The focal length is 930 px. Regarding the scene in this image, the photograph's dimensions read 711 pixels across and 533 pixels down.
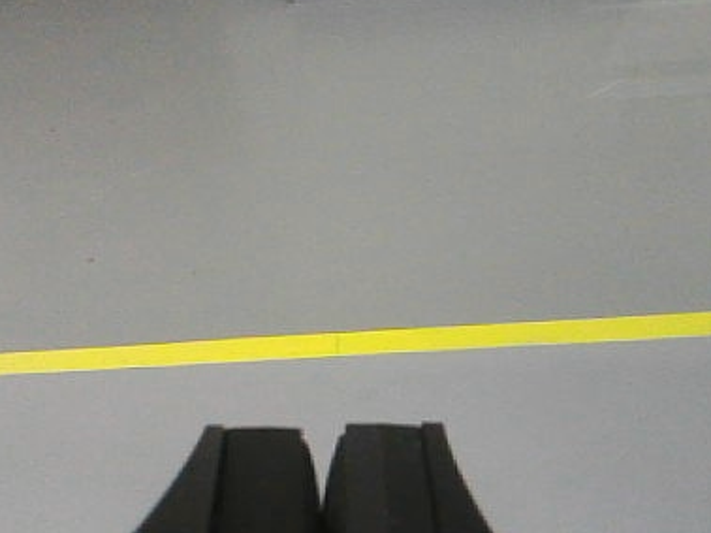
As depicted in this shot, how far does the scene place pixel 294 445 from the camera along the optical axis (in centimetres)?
12.7

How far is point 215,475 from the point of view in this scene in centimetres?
10.7

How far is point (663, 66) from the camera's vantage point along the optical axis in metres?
2.14

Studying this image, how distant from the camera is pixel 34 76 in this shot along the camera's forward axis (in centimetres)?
236.8

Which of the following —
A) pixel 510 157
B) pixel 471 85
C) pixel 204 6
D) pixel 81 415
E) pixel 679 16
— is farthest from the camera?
pixel 204 6

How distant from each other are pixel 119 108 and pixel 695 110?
128.4 cm

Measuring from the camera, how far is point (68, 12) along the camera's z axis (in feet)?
8.88

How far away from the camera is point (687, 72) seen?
2.11 m

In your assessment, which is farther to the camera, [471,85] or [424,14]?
[424,14]

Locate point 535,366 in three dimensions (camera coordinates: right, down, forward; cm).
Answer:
(26.5, 14.8, 139.4)

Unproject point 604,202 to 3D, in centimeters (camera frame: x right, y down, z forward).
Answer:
(45.5, -11.8, 172.6)

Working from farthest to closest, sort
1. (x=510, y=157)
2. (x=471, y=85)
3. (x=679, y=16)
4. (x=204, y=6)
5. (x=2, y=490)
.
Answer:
1. (x=204, y=6)
2. (x=679, y=16)
3. (x=471, y=85)
4. (x=510, y=157)
5. (x=2, y=490)

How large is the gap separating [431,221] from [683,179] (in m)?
0.48

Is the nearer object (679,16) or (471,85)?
(471,85)

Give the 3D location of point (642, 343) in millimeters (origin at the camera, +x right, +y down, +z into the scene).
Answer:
(428, 115, 1416)

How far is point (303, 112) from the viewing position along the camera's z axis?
2.10 m

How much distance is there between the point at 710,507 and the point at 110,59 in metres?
1.85

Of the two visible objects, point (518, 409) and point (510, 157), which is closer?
point (518, 409)

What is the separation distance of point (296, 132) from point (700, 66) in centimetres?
91.9

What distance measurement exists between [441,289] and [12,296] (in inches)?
29.53

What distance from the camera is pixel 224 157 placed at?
1.96 m

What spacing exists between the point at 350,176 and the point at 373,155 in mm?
86

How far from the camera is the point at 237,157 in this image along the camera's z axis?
1959mm
